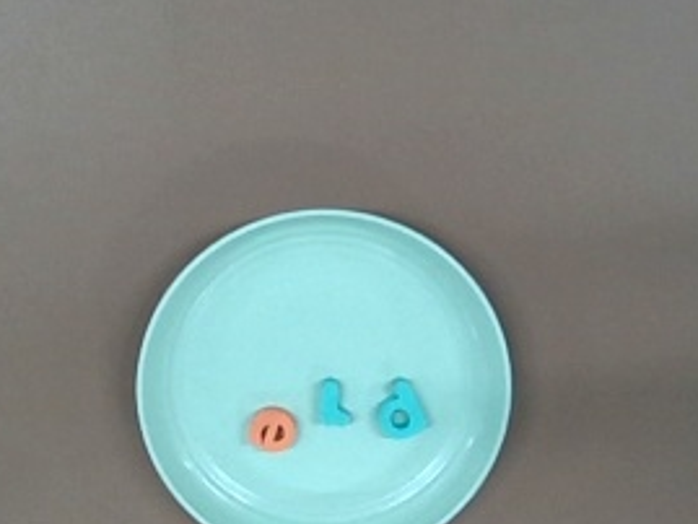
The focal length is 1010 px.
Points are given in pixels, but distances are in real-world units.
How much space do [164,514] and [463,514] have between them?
0.171 meters

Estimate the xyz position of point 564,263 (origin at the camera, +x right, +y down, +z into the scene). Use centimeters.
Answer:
(11.5, 0.1, 54.5)

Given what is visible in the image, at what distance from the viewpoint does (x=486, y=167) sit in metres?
0.534

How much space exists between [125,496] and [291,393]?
0.379 ft

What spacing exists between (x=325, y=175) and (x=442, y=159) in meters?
0.062

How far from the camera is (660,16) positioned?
523 mm

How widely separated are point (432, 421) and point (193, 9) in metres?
0.252

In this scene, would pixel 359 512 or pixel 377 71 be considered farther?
pixel 359 512

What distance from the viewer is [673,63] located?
0.527 meters

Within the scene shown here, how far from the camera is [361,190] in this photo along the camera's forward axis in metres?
0.535

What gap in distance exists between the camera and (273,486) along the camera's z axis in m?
0.559

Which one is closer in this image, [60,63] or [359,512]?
[60,63]

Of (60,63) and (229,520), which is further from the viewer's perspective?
(229,520)

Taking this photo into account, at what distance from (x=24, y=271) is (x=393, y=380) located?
0.209m

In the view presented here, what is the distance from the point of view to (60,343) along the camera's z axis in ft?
1.790

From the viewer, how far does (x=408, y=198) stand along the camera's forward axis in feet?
1.760

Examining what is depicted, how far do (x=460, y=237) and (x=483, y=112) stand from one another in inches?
2.59

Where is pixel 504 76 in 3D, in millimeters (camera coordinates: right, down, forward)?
(79, -94, 526)

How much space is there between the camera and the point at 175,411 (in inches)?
21.36

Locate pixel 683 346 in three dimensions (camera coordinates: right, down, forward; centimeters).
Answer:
(18.3, 4.7, 55.6)

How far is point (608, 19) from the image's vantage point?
20.58 inches
